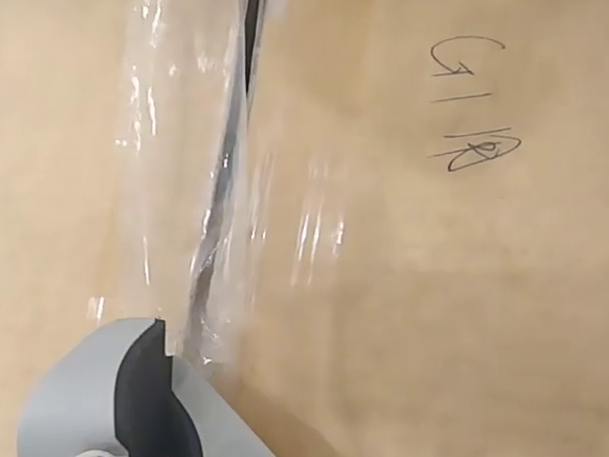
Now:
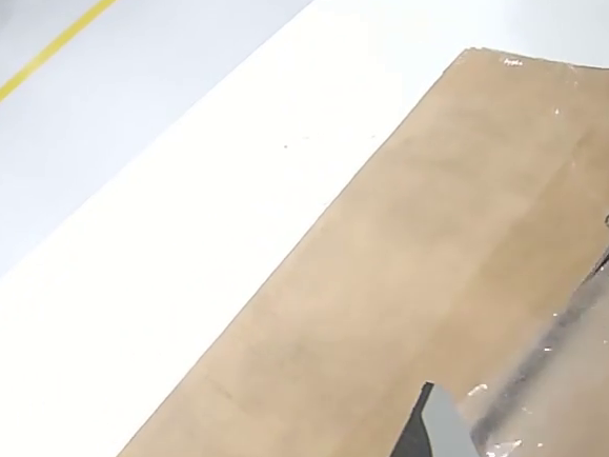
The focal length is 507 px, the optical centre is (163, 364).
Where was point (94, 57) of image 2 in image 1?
out of view
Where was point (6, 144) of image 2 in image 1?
out of view
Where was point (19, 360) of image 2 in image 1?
out of view
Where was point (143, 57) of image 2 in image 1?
out of view
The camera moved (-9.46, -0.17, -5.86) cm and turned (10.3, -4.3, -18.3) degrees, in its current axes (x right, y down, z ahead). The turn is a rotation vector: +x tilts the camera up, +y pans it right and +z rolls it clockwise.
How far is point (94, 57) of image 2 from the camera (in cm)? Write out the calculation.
In image 1: out of view, so can't triangulate
Estimated depth ~ 193.8 cm
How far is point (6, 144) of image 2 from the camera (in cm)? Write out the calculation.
In image 1: out of view, so can't triangulate
Estimated depth ~ 191.8 cm
